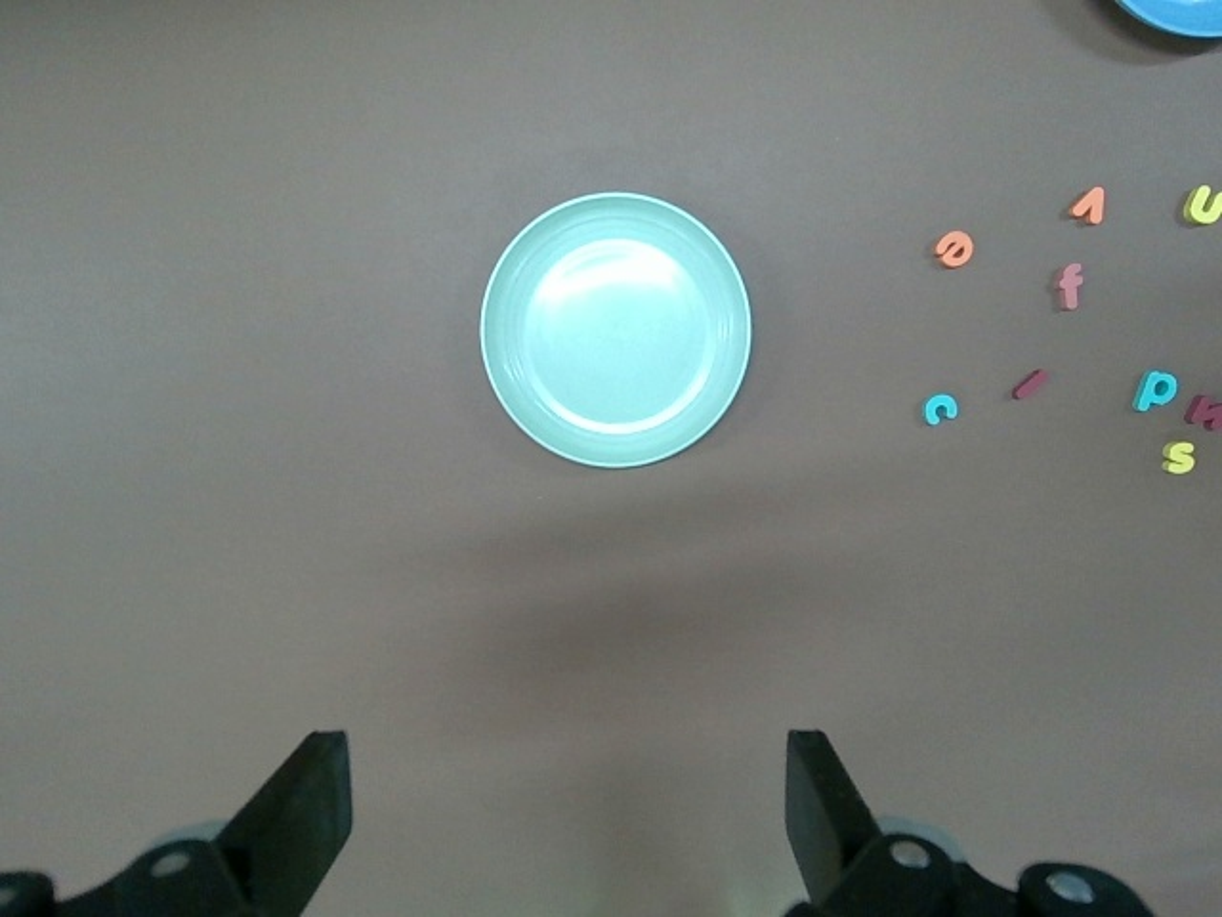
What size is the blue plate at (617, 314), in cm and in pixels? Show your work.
True size ~ 19.8 cm
Edge pixels: (615, 193), (615, 467)
Size in pixels = 467 - 193 = 274 px
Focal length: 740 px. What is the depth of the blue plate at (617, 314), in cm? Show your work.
Distance from the camera = focal length * true size / size in pixels = 740 * 19.8 / 274 = 53.5 cm
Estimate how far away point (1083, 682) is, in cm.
60.8
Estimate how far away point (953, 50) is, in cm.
52.8
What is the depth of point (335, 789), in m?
0.144
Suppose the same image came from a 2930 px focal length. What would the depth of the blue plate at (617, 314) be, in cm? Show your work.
Distance from the camera = focal length * true size / size in pixels = 2930 * 19.8 / 274 = 211.7 cm
